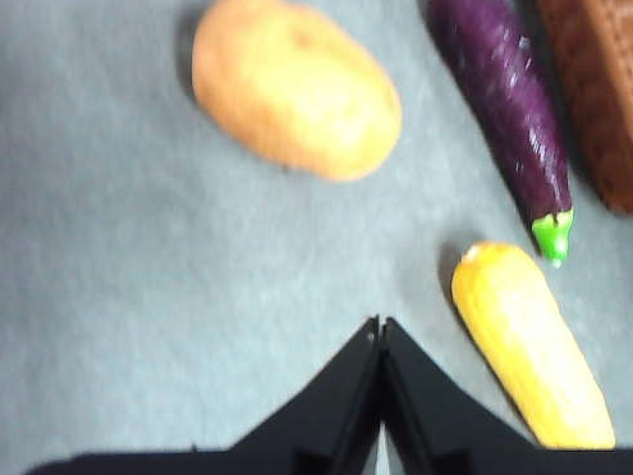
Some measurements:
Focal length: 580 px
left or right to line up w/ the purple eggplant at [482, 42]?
right
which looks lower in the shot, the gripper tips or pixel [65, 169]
the gripper tips
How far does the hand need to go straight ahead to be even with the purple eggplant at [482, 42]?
roughly 205 mm
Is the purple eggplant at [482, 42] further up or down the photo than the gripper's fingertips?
up
